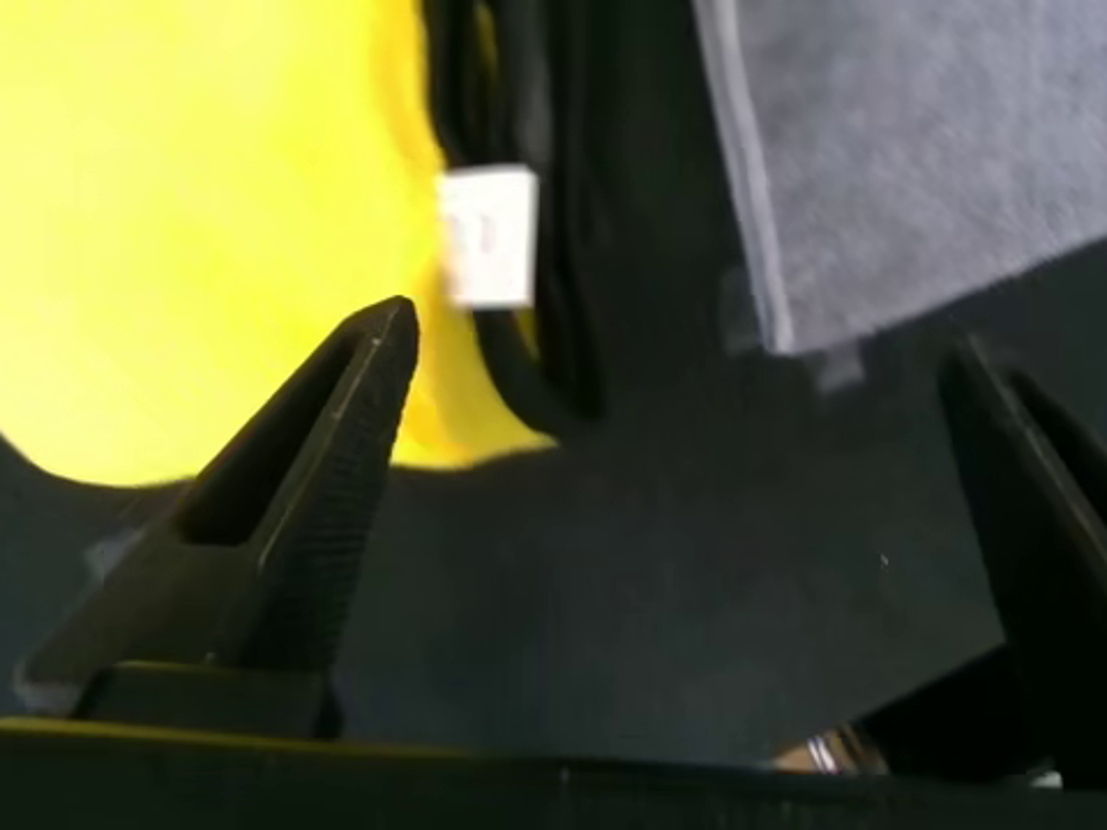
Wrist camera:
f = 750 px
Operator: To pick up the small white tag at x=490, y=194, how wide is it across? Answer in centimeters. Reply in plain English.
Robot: Probably around 1.5 cm.
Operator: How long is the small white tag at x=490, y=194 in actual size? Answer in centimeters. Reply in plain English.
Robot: 2.4 cm.
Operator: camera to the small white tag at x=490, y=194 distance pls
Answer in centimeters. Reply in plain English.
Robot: 13.0 cm, roughly.
